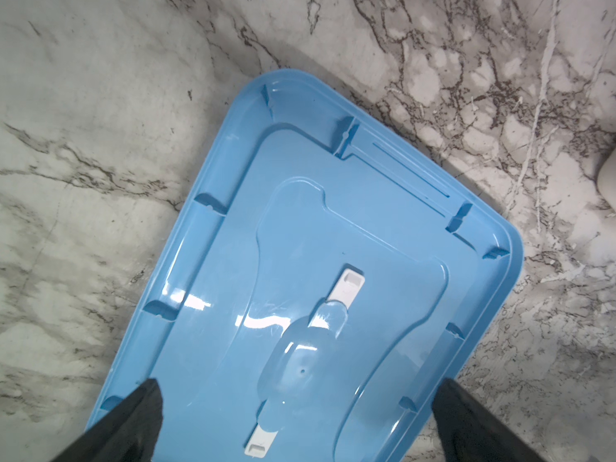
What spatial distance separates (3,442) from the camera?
0.590 feet

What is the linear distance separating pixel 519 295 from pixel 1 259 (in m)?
0.386

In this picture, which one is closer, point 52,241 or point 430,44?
point 52,241

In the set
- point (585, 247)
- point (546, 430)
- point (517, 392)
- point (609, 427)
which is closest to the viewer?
point (585, 247)

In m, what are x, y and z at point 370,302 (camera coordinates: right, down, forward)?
(0.047, 0.052, 0.215)

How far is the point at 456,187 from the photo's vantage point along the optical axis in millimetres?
198

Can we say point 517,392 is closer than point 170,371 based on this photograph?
No

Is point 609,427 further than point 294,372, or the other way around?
point 609,427

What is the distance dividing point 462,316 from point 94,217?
280 mm

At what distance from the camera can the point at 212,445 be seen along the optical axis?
0.212m

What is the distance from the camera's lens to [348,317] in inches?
8.41

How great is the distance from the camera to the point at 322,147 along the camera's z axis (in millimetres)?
179

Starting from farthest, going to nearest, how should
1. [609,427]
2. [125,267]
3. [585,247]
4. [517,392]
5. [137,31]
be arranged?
[609,427] > [517,392] > [585,247] > [125,267] > [137,31]

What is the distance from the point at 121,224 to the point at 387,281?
18.6 cm

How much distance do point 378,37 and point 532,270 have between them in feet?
0.738

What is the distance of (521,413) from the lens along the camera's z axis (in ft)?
0.982

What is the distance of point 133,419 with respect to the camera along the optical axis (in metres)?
0.075

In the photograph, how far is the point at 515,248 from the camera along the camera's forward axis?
0.225 meters

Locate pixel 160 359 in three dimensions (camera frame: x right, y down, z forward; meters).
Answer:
(-0.102, 0.084, 0.187)

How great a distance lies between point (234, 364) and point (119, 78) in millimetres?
184

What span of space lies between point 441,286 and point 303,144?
0.152 m

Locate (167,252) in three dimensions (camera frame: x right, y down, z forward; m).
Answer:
(-0.086, 0.012, 0.167)

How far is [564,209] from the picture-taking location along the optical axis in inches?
9.65
